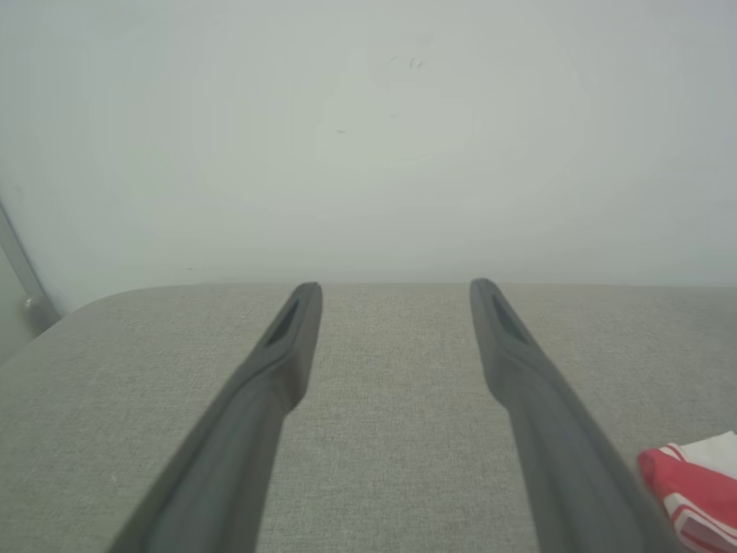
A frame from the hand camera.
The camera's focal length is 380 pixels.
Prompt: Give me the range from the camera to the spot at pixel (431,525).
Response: ~22 centimetres

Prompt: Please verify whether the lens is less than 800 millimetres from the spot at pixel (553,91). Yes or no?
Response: Yes

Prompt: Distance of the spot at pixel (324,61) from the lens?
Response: ~50 centimetres

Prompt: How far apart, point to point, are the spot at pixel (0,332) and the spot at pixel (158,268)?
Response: ~27 centimetres

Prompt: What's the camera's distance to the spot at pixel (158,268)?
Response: ~68 centimetres

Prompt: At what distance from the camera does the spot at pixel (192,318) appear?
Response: ~43 centimetres

